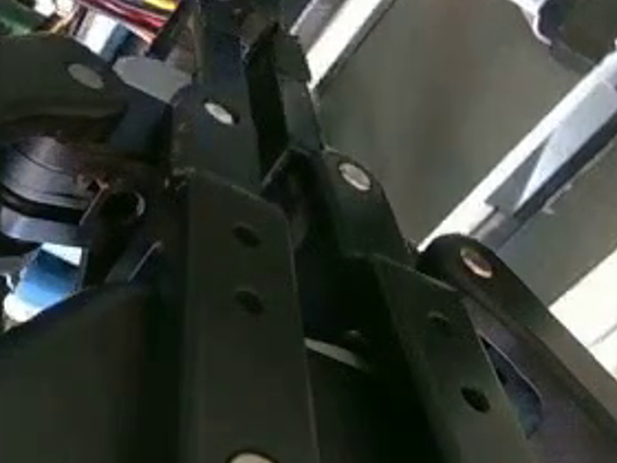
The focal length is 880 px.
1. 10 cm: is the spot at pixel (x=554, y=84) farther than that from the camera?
yes
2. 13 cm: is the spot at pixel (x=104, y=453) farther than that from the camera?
no
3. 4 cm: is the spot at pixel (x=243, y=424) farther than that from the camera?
yes
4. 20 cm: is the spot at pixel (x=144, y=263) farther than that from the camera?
no
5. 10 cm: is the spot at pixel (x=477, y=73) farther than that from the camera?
yes
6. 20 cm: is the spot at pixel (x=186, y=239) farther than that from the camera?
no
